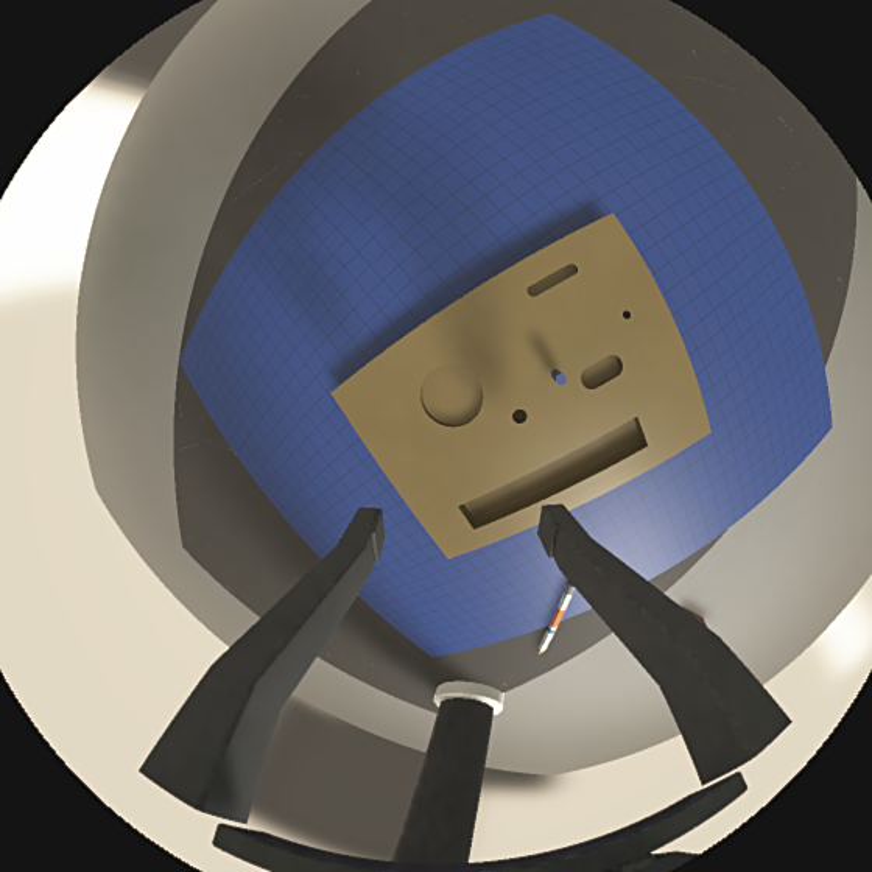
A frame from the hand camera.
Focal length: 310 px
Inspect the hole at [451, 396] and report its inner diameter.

36 mm

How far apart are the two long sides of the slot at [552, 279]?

7 mm

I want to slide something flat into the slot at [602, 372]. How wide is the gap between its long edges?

12 mm

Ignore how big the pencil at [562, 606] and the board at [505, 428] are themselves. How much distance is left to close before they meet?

70 mm

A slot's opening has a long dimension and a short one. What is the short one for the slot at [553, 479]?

21 mm

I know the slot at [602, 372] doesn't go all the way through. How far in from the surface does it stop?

6 mm

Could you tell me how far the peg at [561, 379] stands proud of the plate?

18 mm

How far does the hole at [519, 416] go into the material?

8 mm

